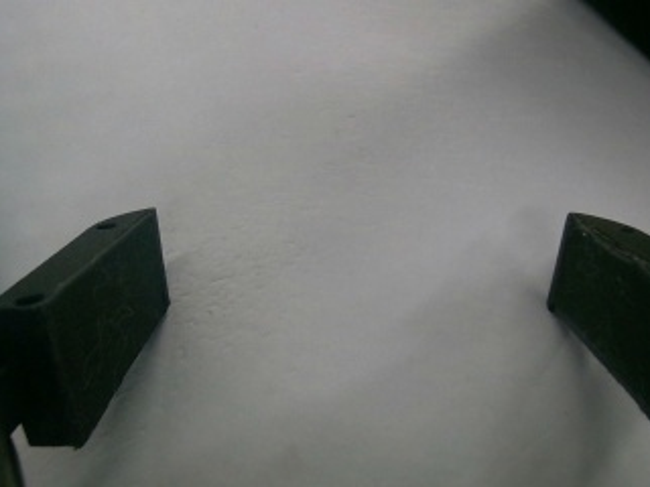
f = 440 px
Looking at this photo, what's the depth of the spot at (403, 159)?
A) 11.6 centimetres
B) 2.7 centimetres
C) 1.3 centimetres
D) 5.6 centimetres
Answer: A
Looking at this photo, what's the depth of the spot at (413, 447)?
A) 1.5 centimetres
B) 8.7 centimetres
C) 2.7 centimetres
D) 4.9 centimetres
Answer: B
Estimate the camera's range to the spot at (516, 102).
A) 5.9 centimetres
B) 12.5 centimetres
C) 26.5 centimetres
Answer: B
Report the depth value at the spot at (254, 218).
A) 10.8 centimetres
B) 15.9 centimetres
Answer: A
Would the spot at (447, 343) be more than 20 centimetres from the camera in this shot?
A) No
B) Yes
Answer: A
